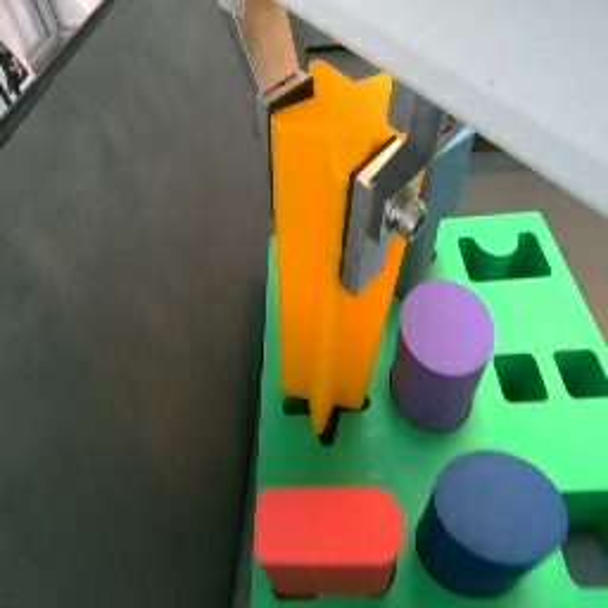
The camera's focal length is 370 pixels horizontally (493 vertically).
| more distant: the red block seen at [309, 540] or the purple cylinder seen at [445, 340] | The purple cylinder |
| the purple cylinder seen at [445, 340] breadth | 0.045 metres |
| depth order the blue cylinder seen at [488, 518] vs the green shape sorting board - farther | The green shape sorting board |
